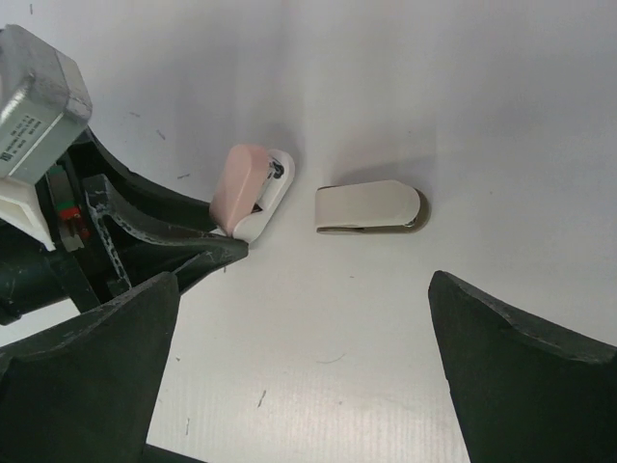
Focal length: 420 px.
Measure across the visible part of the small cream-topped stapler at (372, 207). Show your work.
Real size ≈ 6.6 cm
Endpoints: (316, 208), (429, 206)
Size in pixels = √((429 − 316)² + (208 − 206)²) = 113 px
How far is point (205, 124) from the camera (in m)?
0.32
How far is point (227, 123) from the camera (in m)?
0.31
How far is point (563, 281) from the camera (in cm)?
20.9
